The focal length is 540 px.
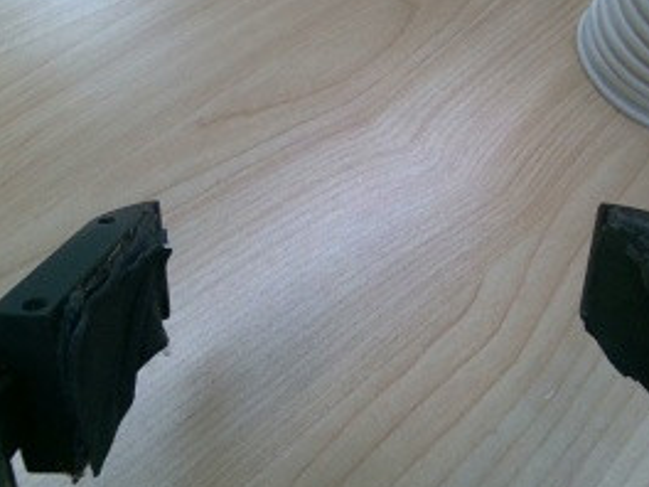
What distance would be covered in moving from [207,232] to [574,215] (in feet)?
0.38

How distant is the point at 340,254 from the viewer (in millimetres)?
158

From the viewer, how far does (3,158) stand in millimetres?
159

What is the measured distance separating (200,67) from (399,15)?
0.255ft

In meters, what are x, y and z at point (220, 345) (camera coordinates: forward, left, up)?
(0.144, 0.028, -0.027)

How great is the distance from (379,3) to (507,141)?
0.07 meters

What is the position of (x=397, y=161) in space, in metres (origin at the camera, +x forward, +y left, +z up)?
(0.173, -0.023, 0.027)

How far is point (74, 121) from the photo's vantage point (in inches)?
6.55

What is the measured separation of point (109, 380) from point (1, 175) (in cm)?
10.8

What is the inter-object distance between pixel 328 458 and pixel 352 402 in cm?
1.5

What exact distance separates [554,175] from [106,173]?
5.65 inches

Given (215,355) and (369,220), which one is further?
(369,220)

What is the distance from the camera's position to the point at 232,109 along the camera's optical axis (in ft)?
0.57

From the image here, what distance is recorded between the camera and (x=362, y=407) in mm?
141

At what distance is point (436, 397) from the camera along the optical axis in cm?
14.4

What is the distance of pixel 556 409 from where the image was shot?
14.6cm

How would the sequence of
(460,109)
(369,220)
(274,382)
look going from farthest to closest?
(460,109) → (369,220) → (274,382)

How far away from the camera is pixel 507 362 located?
0.492 ft

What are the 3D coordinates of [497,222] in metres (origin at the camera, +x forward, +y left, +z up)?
(0.168, -0.054, 0.007)

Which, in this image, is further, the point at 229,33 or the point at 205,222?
the point at 229,33

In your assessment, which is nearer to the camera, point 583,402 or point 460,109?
point 583,402

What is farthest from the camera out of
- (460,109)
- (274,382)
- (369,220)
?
(460,109)

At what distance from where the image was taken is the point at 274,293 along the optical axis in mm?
151
